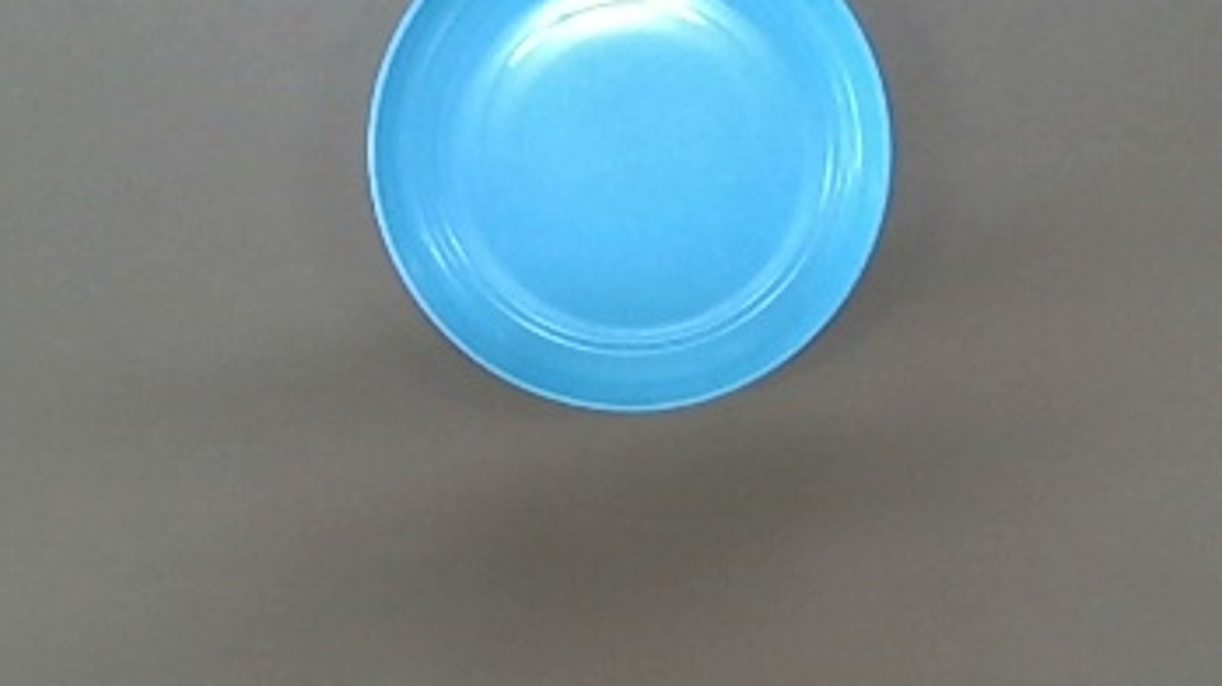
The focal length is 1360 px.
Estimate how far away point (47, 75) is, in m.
0.523
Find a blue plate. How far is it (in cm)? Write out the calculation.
Location: (628, 131)
Edges: (369, 150), (887, 150)
Size in pixels = 887 - 369 = 518 px
True size: about 19.7 cm
Depth = focal length * true size / size in pixels = 1360 * 19.7 / 518 = 51.7 cm
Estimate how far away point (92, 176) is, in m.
0.532
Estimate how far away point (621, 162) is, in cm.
53.2
